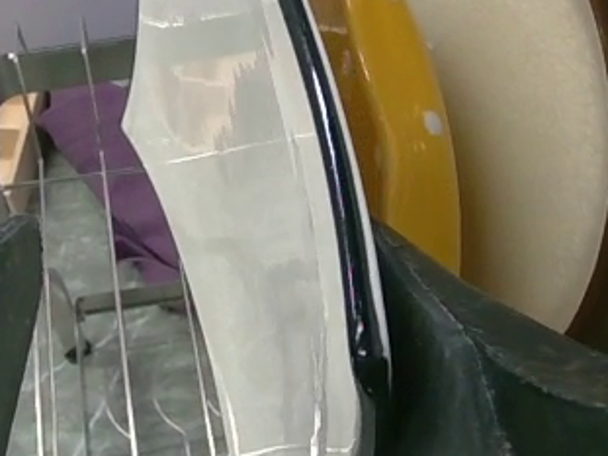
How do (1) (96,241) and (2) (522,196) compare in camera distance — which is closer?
(2) (522,196)

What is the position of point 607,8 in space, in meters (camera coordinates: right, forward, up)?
(0.070, 0.181, 0.051)

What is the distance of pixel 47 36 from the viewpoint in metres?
0.769

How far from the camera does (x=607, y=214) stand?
0.190 m

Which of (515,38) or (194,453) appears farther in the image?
(194,453)

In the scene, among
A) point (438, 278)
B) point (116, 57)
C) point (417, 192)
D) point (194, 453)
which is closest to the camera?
point (438, 278)

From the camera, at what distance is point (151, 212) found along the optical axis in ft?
2.295

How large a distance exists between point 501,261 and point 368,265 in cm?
14.1

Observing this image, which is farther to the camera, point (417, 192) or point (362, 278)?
point (417, 192)

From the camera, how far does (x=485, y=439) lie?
0.076 meters

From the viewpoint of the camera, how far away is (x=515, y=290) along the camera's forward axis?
237 millimetres

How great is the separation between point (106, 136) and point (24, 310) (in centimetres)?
60.8

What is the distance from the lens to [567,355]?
0.284ft

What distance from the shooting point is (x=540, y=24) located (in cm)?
22.2

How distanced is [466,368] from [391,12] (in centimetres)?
13.7

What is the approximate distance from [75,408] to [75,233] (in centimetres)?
16.8

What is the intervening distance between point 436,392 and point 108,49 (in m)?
0.295

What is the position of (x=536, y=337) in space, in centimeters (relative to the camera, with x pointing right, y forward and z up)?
(2.6, 9.2, -1.2)

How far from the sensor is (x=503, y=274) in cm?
24.3

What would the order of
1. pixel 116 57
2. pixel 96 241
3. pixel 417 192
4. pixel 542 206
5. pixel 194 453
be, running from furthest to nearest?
pixel 96 241 > pixel 194 453 > pixel 116 57 > pixel 542 206 > pixel 417 192

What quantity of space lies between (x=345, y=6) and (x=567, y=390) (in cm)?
14.7

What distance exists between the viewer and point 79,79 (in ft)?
1.151

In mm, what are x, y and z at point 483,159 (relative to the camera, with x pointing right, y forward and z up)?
(57, 254, 23)
